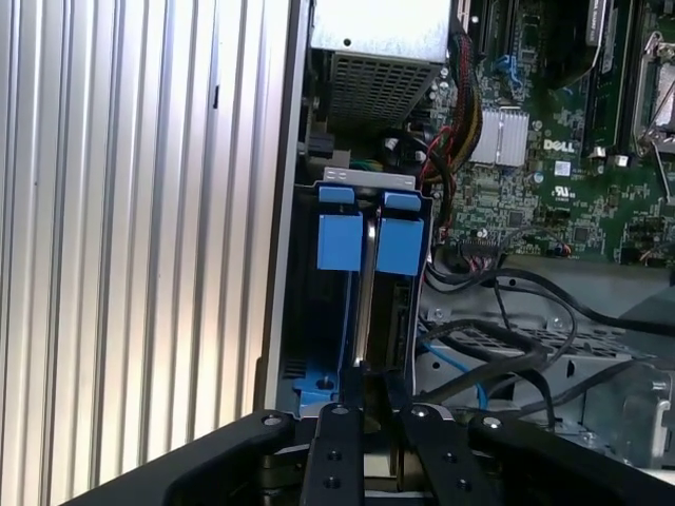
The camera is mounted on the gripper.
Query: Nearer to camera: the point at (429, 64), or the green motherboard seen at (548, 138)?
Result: the point at (429, 64)
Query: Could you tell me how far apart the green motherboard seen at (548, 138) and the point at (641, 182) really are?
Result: 9cm
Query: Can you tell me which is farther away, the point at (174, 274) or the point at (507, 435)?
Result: the point at (174, 274)
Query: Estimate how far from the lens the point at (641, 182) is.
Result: 35cm
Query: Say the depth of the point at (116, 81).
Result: 34cm
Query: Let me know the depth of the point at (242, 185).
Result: 35cm
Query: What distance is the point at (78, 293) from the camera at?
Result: 34cm
